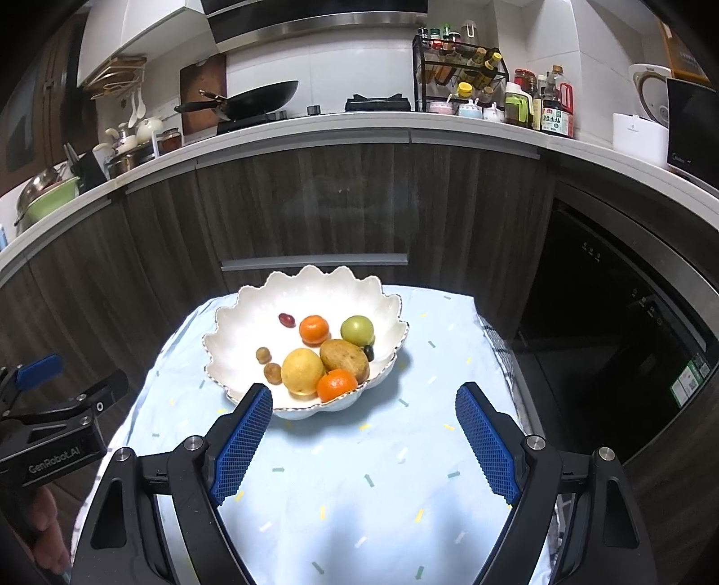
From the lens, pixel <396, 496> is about 0.236 m away.
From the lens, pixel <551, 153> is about 0.522 m away.
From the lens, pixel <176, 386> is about 0.345 m away.
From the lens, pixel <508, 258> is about 0.737 m away.
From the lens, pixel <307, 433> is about 0.303 m away.
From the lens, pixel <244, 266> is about 0.797 m away.
